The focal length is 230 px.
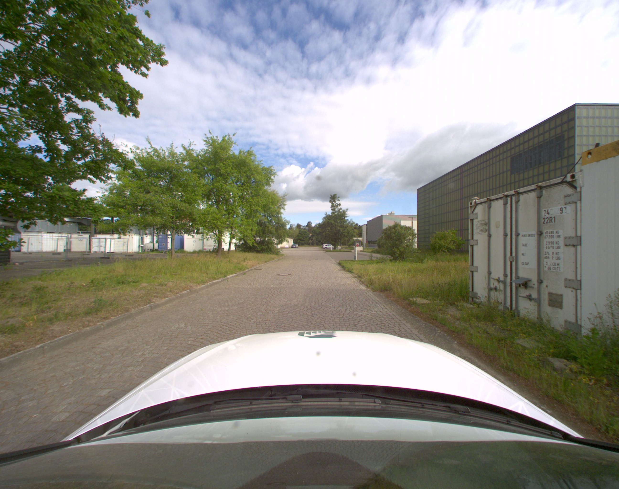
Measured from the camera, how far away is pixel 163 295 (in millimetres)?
6506

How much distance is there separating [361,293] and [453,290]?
8.16 ft

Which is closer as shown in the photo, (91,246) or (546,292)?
(546,292)

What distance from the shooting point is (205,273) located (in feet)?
34.9

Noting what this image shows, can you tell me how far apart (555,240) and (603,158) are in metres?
1.27

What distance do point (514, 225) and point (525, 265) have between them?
30.3 inches

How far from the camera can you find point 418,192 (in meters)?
37.5

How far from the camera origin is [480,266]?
5.50 m

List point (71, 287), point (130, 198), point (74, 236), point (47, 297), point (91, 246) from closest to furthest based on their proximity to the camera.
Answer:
point (47, 297)
point (71, 287)
point (130, 198)
point (91, 246)
point (74, 236)

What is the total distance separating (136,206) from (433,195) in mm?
33742

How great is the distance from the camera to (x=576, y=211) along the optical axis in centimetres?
339

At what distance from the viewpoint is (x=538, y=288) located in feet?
13.1

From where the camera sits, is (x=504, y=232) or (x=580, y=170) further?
(x=504, y=232)

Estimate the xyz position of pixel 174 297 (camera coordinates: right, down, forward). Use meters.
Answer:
(-4.00, 1.53, 6.63)

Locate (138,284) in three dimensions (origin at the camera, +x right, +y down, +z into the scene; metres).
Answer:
(-5.47, 1.28, 7.24)

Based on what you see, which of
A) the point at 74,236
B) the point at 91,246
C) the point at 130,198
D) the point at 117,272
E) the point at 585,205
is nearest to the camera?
the point at 585,205

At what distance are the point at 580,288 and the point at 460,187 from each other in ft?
91.1

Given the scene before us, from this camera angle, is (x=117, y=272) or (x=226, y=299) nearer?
(x=226, y=299)

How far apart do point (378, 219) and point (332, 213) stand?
14238 mm

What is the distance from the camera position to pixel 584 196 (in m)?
3.29

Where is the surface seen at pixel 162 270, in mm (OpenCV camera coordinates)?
(-6343, 1130, 9731)

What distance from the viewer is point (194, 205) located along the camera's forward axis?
15.3m

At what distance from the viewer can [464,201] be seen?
85.1 ft
